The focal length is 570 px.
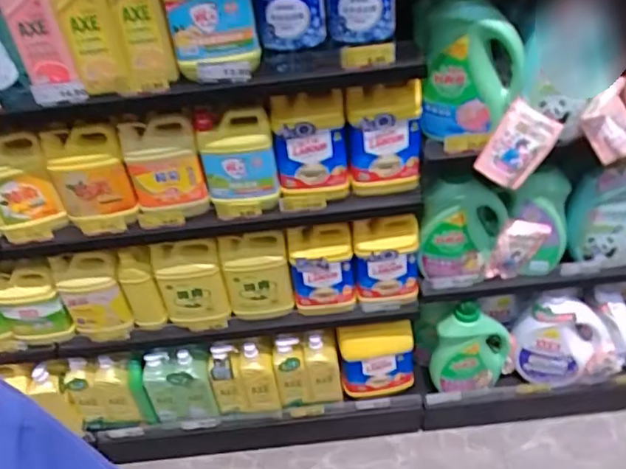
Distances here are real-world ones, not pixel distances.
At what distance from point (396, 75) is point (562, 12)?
34.1cm

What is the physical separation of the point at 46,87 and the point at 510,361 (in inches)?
50.93

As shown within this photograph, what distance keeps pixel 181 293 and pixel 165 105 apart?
47.9cm

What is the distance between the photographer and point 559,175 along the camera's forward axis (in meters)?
1.239

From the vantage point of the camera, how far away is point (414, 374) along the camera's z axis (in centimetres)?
162.6

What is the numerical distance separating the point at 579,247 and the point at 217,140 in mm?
868

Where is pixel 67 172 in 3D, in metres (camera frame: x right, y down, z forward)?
(-0.480, -0.121, 1.117)

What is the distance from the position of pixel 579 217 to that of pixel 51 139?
1.127 m

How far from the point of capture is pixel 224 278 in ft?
4.332

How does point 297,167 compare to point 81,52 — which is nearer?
point 81,52

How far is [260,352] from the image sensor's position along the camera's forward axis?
1462 mm

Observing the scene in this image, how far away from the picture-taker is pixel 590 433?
1.612 m

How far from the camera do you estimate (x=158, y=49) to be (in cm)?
102.6

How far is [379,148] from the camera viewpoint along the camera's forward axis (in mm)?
1145

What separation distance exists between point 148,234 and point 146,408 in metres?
0.573

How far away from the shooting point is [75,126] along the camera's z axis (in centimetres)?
105.4

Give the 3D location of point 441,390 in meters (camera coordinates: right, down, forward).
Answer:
(0.351, 0.426, 1.558)

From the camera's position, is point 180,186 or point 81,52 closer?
point 81,52

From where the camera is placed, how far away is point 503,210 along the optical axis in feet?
4.220

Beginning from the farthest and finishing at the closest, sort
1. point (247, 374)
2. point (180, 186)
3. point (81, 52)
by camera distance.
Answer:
point (247, 374)
point (180, 186)
point (81, 52)

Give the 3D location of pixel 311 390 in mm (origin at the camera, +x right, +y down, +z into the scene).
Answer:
(-5, 418, 1528)

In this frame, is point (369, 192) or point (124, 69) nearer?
point (124, 69)

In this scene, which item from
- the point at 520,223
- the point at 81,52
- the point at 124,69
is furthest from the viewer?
the point at 520,223
